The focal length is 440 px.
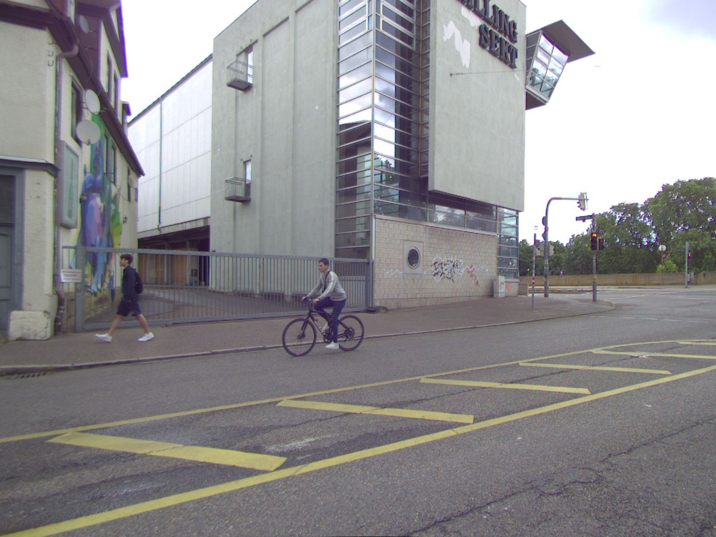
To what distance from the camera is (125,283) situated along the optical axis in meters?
9.71

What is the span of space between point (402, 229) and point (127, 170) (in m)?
14.1

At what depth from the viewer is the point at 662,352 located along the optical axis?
7.57m

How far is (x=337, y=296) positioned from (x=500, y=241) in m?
17.9

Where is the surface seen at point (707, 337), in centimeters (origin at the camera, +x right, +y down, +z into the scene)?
(751, 142, 919)

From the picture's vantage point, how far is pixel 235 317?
44.7 ft

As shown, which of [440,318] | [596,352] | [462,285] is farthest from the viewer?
[462,285]

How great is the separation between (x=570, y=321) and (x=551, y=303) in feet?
19.7

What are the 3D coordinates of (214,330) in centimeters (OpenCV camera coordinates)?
(-352, 147, 1095)

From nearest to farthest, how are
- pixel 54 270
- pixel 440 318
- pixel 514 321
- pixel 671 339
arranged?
pixel 671 339 < pixel 54 270 < pixel 514 321 < pixel 440 318

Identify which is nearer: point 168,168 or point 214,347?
point 214,347

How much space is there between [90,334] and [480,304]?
1369 centimetres

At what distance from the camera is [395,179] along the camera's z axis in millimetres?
20039

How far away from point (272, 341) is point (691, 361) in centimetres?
782

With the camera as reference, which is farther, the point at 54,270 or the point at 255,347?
the point at 54,270

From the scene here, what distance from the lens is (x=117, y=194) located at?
746 inches

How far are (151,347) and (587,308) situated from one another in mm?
15093

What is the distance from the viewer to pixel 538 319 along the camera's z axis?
1342cm

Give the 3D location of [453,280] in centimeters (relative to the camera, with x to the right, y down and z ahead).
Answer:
(474, 59, 2144)

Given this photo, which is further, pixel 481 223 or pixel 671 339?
pixel 481 223

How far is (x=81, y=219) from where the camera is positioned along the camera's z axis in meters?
13.2

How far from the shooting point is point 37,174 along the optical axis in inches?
381

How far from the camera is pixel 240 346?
933 cm
